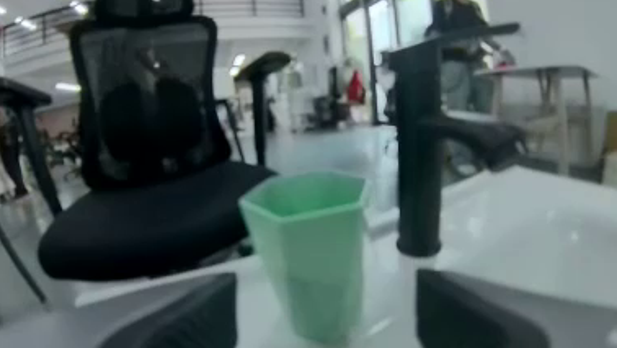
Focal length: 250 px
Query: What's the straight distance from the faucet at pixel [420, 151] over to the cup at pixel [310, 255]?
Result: Approx. 11.4 centimetres
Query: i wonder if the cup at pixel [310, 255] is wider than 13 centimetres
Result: Nope
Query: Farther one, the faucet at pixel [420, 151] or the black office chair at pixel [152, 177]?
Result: The black office chair
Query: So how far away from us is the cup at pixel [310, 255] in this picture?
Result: Approx. 10.9 centimetres
